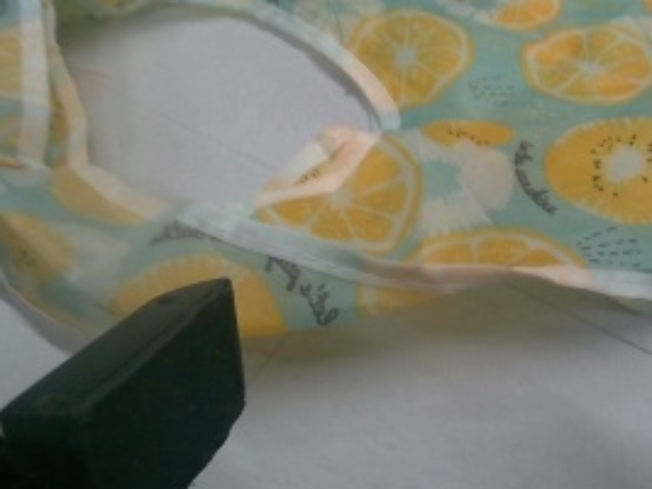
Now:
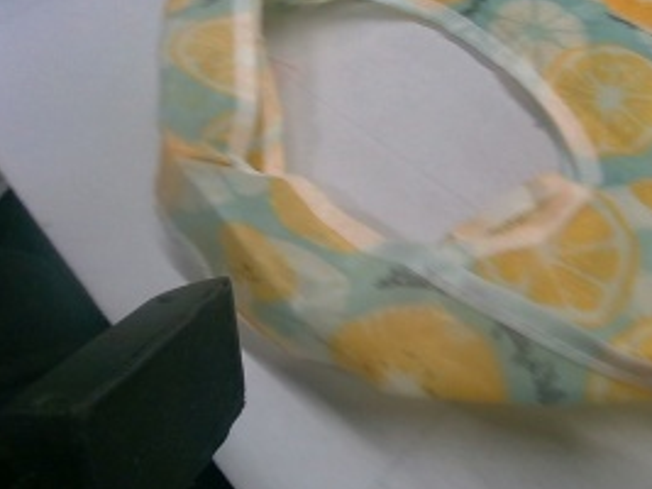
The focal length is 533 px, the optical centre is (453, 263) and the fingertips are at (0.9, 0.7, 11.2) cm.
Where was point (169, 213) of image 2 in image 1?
out of view
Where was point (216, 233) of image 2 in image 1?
out of view
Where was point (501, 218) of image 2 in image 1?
[298, 175]
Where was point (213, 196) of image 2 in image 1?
out of view
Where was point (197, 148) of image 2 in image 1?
out of view
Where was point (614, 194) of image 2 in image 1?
[402, 136]
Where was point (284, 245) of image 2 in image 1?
[64, 226]
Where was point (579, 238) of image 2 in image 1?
[371, 179]
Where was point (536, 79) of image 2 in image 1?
[339, 50]
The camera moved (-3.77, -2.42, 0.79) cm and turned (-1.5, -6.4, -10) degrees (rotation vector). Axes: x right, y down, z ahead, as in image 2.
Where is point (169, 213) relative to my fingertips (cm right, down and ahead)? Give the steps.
In image 1: out of view, so can't triangulate
Depth by eye ≈ 16.0 cm
Right of the camera = (x − centre x) × depth ÷ focal length = (169 − 453) × 16.0 ÷ 533 = -8.5 cm
Down from the camera = (y − centre y) × depth ÷ focal length = (213 − 263) × 16.0 ÷ 533 = -1.5 cm
Offset = (right, down, depth) − fingertips = (-8.5, -1.5, 16.0) − (0.9, 0.7, 11.2) = (-9.4, -2.2, 4.8) cm
Is that point where the fingertips would close? no
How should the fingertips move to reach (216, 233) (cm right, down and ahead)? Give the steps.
In image 1: out of view, so can't triangulate
Depth by eye ≈ 14.3 cm
Right of the camera = (x − centre x) × depth ÷ focal length = (216 − 453) × 14.3 ÷ 533 = -6.4 cm
Down from the camera = (y − centre y) × depth ÷ focal length = (233 − 263) × 14.3 ÷ 533 = -0.8 cm
Offset = (right, down, depth) − fingertips = (-6.4, -0.8, 14.3) − (0.9, 0.7, 11.2) = (-7.3, -1.5, 3.1) cm
Is that point where the fingertips would close? no
